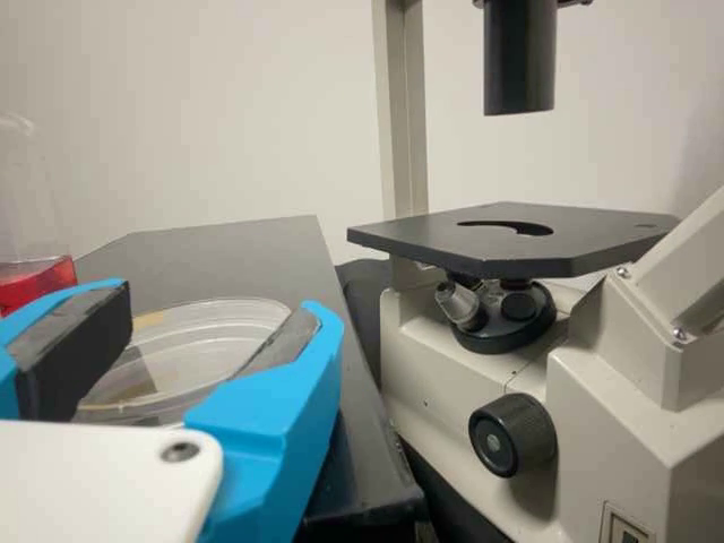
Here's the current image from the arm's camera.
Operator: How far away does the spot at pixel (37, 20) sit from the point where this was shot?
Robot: 853mm.
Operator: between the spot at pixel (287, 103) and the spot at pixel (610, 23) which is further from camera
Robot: The spot at pixel (287, 103).
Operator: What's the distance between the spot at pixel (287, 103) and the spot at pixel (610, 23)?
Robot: 494mm.
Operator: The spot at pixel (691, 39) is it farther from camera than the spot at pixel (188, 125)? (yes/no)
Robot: No.
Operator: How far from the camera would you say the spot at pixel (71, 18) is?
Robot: 847mm.
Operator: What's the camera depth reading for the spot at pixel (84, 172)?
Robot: 913mm.
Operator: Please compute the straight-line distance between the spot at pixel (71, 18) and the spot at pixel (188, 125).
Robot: 257mm.
